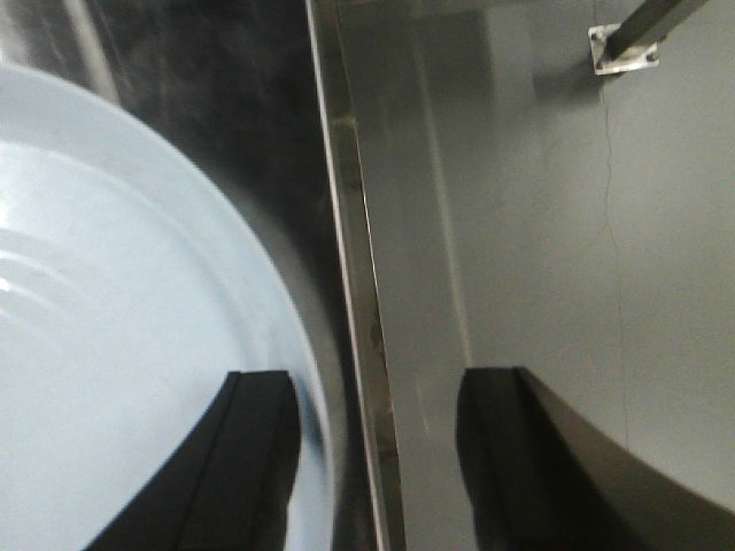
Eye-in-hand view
When you look at this picture and think about how far things are from the camera, which would you say is nearer, the surface at 89,484 or the surface at 426,117?

The surface at 89,484.

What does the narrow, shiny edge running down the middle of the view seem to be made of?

Metal, perhaps steel

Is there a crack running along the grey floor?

Yes, a thin one.

how far away is the surface at 504,290 from the camera in this shot

946 mm.

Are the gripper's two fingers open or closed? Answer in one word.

Open

What's the distance from my viewpoint to the spot at 345,230?

147 mm.

